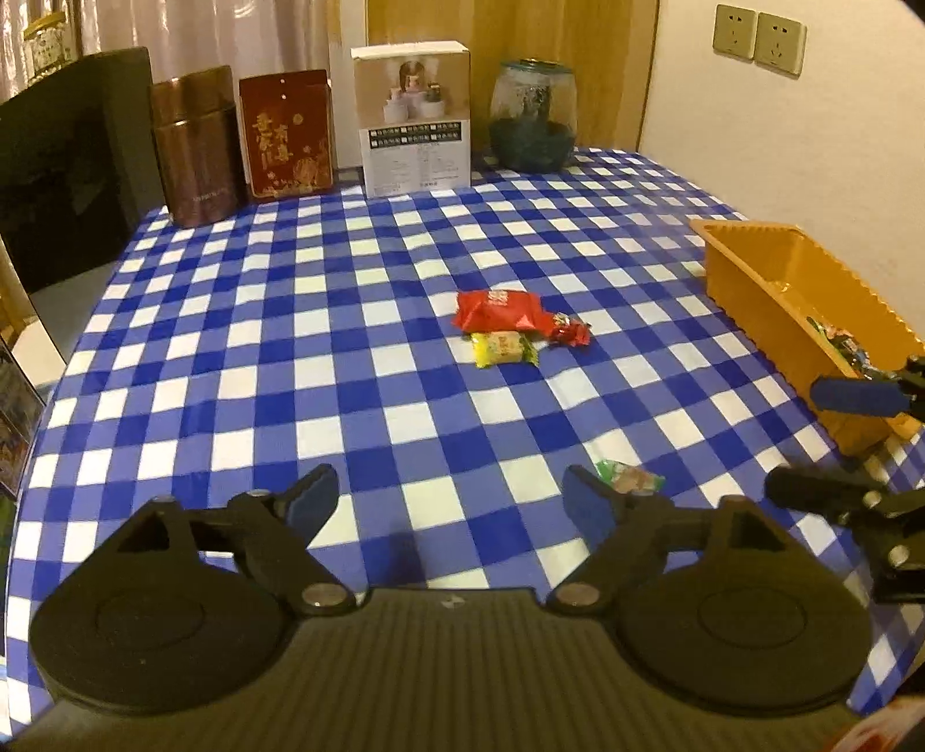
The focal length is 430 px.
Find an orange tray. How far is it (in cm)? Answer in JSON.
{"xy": [781, 277], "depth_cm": 39.0}
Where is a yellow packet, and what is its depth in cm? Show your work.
Pixel: (492, 348)
Edges: (474, 350), (535, 348)
Size in the image = sqrt((535 - 474)^2 + (350 - 348)^2) = 61 px
Actual size: about 4.4 cm
Depth = focal length * actual size / size in the image = 430 * 4.4 / 61 = 31.0 cm
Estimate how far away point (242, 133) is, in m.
0.43
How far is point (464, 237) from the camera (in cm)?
42.4
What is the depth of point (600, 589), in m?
0.06
